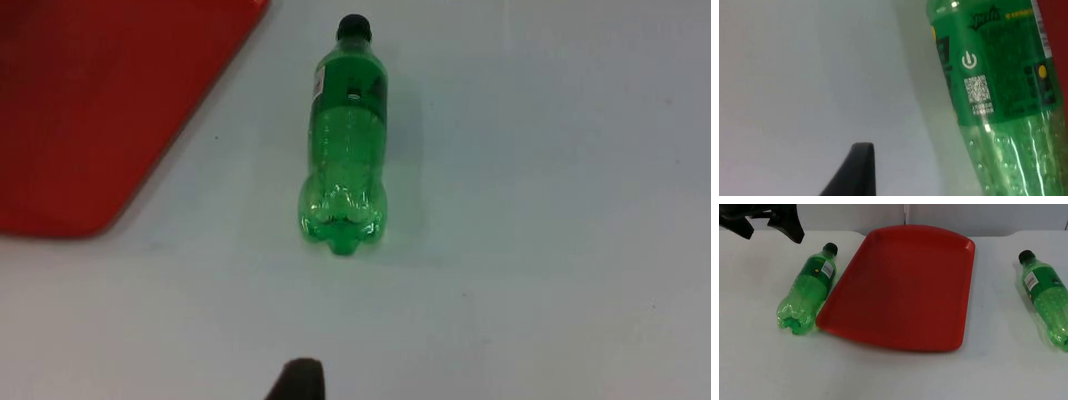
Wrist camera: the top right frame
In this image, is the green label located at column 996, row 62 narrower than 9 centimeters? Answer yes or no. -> yes
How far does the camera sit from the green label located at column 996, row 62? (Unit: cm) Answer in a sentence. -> The photo places the green label located at column 996, row 62 at a depth of 20.5 centimeters.
